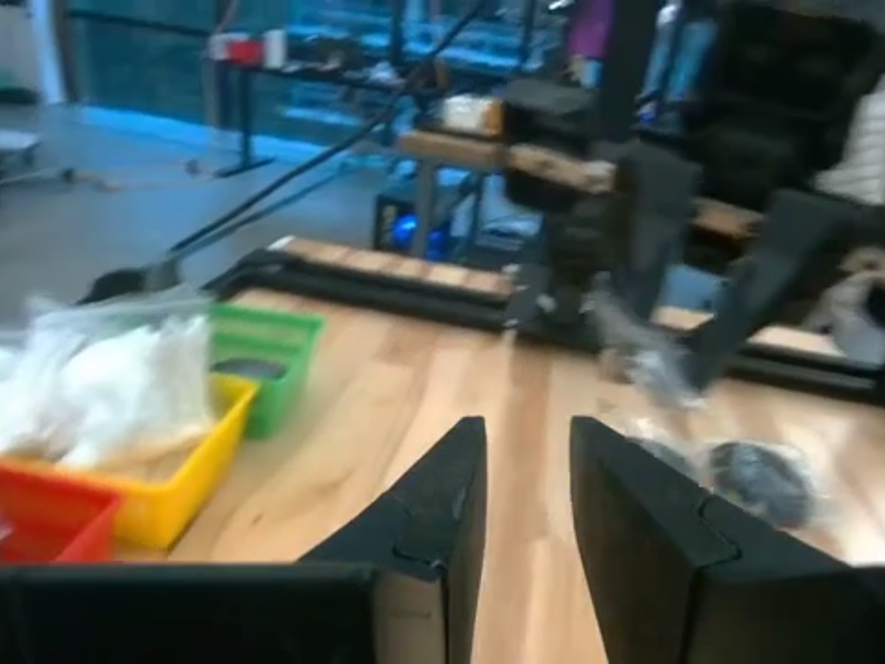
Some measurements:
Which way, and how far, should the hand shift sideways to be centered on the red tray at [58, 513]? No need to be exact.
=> Left: 23 cm.
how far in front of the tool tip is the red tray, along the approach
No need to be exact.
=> 16 cm.
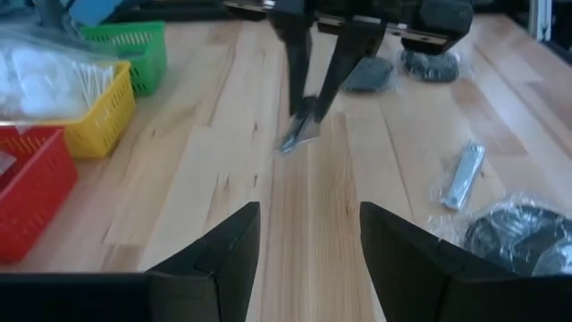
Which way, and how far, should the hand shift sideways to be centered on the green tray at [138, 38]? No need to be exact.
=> Left: 23 cm.
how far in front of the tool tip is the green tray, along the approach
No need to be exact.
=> 36 cm.
